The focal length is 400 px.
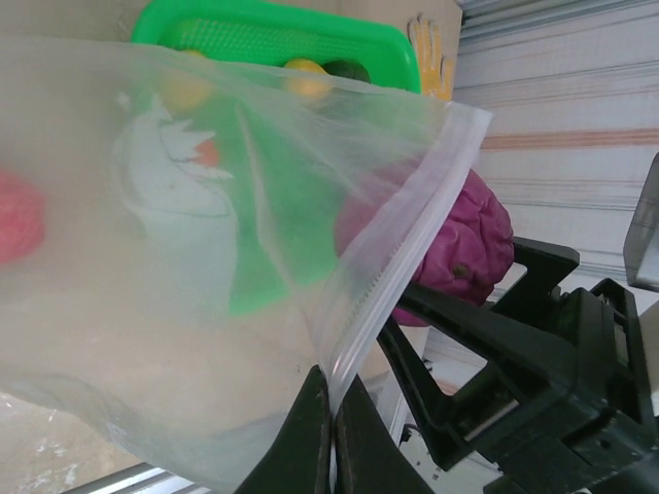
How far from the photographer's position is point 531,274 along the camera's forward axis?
0.636 feet

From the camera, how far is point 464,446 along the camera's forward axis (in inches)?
5.52

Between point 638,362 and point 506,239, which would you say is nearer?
point 638,362

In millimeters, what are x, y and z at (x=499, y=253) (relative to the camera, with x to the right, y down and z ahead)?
(79, 4, 182)

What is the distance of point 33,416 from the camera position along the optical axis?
0.339 meters

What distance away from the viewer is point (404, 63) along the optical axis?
20.11 inches

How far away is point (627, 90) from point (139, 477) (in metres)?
0.888

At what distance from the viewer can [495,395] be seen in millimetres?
136

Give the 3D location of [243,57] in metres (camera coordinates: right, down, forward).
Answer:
(-0.087, -0.198, 0.422)

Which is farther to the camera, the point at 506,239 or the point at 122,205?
the point at 122,205

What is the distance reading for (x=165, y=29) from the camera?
29.2 centimetres

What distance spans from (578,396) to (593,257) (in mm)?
686

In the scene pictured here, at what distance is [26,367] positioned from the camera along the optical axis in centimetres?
31.7

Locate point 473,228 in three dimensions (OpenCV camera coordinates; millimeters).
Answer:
(66, -7, 179)

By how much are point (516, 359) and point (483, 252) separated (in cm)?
6.5

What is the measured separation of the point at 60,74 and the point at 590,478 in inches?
15.57

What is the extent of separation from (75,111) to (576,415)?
35.8 centimetres

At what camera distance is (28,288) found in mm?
305

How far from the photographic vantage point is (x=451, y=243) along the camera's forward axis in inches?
6.85

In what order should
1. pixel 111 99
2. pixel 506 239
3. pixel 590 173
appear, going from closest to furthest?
1. pixel 506 239
2. pixel 111 99
3. pixel 590 173

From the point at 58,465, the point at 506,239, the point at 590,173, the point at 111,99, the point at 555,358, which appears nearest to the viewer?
the point at 555,358

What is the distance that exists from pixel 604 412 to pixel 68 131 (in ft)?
1.184

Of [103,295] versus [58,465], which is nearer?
[103,295]
